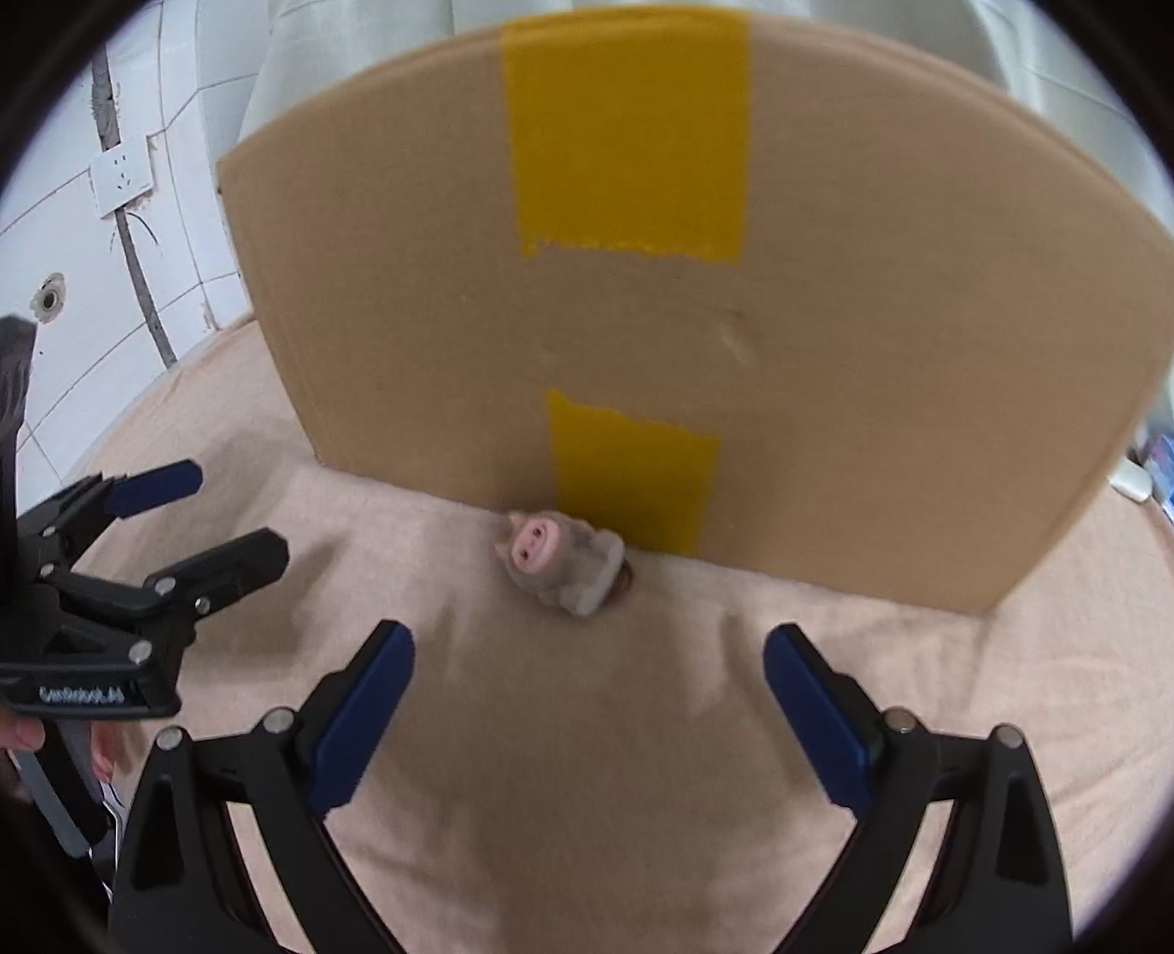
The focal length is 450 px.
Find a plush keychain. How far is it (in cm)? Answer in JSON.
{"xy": [572, 564], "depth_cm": 13.8}
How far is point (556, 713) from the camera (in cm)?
12.6
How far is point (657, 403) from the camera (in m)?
0.116
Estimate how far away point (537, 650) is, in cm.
14.1
